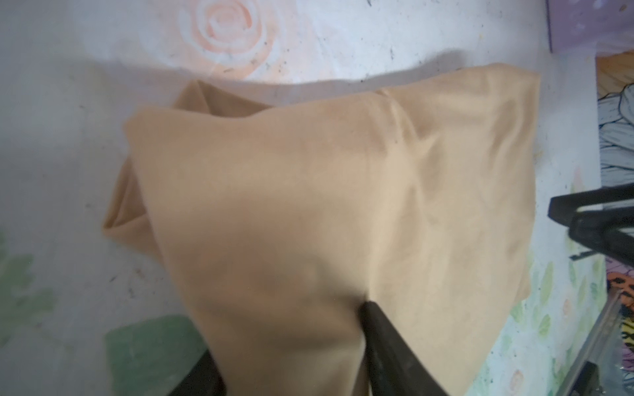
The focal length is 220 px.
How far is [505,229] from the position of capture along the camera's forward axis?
0.150 meters

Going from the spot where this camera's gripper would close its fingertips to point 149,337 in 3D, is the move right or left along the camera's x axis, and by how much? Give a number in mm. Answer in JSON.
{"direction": "left", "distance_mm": 58}

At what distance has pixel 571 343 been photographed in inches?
11.76

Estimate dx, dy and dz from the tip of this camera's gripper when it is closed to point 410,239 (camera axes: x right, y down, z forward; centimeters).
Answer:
(4.9, -2.9, 1.2)

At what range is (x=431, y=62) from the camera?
0.154 meters

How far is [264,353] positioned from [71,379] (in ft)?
0.208

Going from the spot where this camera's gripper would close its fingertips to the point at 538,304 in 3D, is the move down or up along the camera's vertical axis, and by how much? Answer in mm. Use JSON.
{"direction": "down", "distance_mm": 67}

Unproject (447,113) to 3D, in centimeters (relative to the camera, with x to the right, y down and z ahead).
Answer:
(7.6, -4.0, 12.2)

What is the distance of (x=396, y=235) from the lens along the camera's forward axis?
10.3 centimetres

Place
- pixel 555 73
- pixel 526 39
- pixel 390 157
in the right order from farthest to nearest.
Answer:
pixel 555 73, pixel 526 39, pixel 390 157

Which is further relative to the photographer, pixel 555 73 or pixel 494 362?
pixel 555 73

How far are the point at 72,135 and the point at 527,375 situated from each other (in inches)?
15.79

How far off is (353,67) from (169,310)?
0.451 ft

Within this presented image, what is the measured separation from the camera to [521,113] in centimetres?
15.6

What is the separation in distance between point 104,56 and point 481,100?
186 millimetres

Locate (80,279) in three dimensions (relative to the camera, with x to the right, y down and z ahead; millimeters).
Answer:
(-75, 27, 73)

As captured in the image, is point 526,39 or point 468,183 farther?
point 526,39

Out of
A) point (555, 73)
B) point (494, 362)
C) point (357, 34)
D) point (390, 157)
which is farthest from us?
point (555, 73)

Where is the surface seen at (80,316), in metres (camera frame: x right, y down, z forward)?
(-0.075, 0.039, 0.073)

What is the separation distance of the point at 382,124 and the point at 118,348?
12.8cm

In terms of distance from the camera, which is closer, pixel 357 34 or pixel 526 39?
pixel 357 34

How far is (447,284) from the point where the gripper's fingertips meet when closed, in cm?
7.9

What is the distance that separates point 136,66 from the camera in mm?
80

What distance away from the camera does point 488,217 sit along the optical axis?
0.455 ft

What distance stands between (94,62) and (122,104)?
1.4cm

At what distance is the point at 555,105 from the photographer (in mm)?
269

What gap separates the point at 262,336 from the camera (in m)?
0.075
